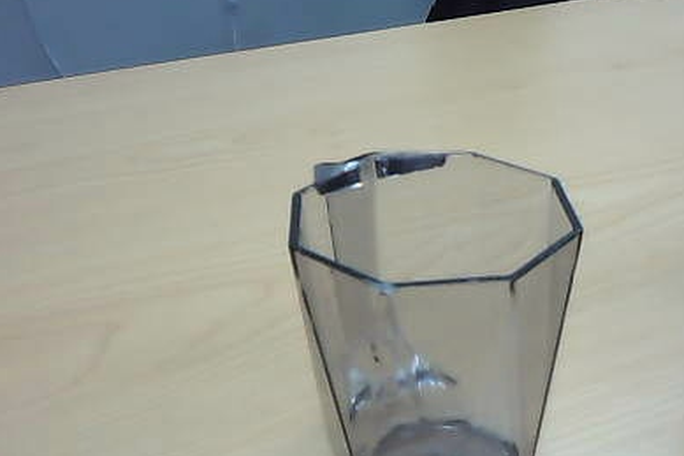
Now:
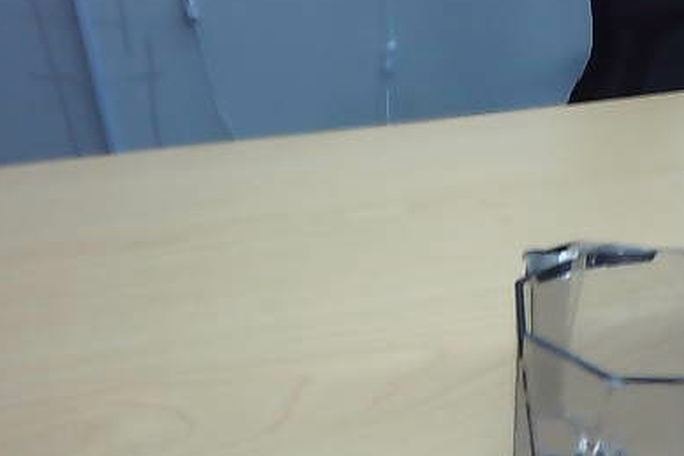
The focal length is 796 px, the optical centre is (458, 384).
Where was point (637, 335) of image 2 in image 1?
[441, 244]
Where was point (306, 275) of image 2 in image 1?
[120, 216]
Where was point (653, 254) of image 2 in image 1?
[443, 158]
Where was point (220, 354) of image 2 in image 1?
[21, 308]
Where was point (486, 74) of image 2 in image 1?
[337, 1]
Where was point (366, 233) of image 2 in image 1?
[187, 167]
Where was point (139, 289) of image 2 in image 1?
out of view
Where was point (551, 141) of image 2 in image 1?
[387, 61]
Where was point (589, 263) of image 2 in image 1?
[381, 171]
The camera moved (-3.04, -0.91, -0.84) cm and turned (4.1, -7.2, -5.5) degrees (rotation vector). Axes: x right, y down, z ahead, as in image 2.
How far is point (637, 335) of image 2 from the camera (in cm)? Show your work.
Match in image 1: (441, 244)
Lens distortion: small
Without the rotation = (441, 244) rotated by (-4.1, 7.2, 5.5) degrees = (552, 305)
Disparity in x = 552 - 637 = -85 px
Pixels from centre = 552 - 458 = 94 px
Depth = (focal length · move right - pixels from centre · move ahead) / disparity = (796 · (-3.04) - 94 · (-0.84)) / (-85) = (-2419.84 - (-78.96)) / (-85) = -2340.88 / (-85) = 27.5 cm
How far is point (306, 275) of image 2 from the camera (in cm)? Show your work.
Match in image 1: (120, 216)
Lens distortion: small
Without the rotation = (120, 216) rotated by (-4.1, 7.2, 5.5) degrees = (250, 255)
Disparity in x = 250 - 306 = -56 px
Pixels from centre = 250 - 458 = -208 px
Depth = (focal length · move right - pixels from centre · move ahead) / disparity = (796 · (-3.04) - (-208) · (-0.84)) / (-56) = (-2419.84 - 174.72) / (-56) = -2594.56 / (-56) = 46.3 cm
